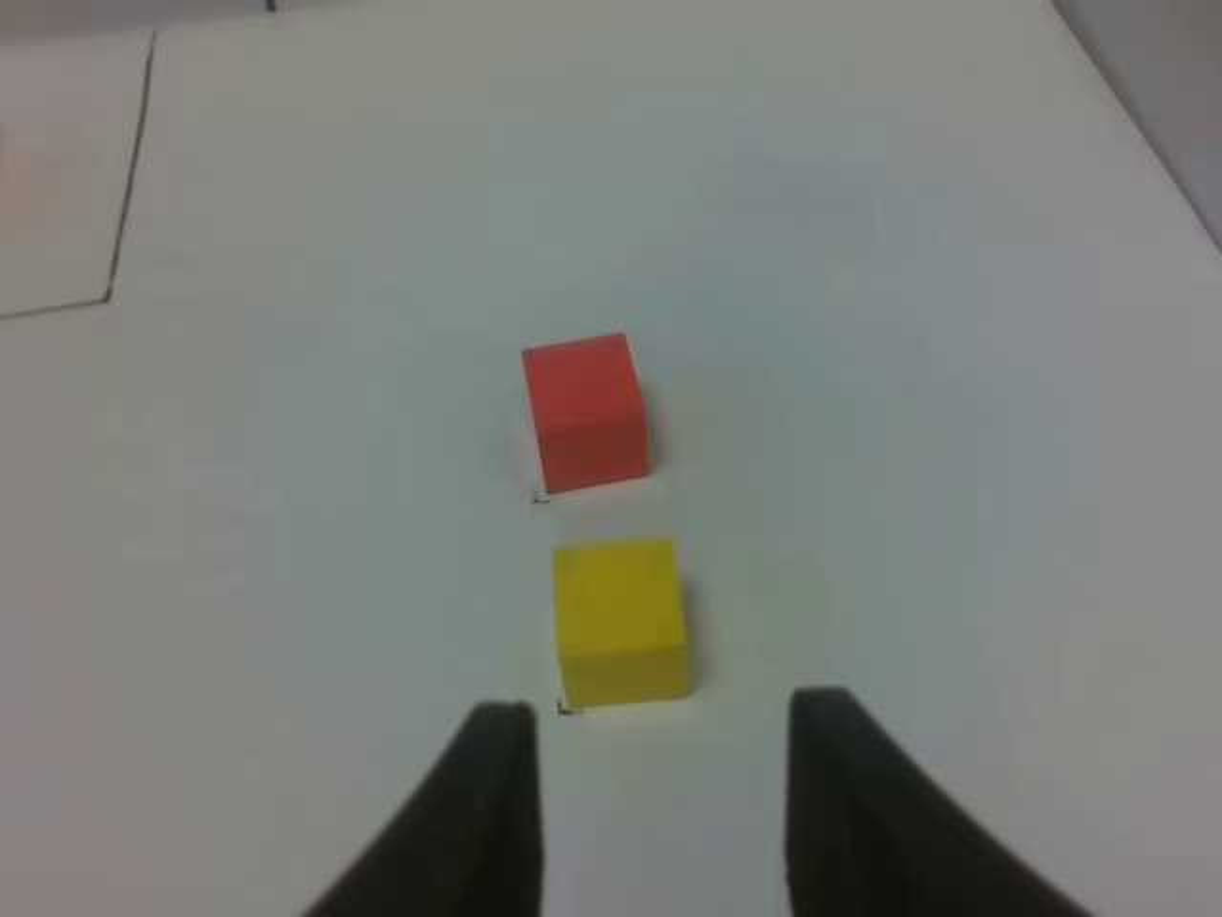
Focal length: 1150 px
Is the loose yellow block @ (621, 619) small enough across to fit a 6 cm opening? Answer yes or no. yes
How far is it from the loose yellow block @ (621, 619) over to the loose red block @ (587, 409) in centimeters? 8.8 cm
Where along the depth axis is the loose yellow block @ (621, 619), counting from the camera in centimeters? 35.9 cm
